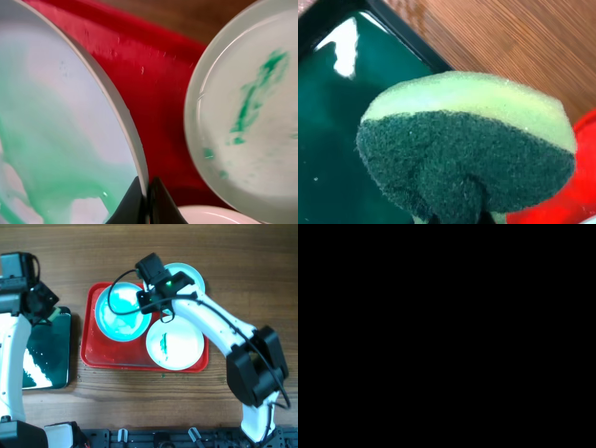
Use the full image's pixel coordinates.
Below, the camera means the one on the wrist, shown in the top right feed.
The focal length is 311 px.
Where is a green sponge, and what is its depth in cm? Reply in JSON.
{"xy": [468, 147], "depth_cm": 8.0}
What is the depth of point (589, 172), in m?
0.313
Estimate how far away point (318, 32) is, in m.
0.268
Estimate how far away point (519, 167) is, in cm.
8.3
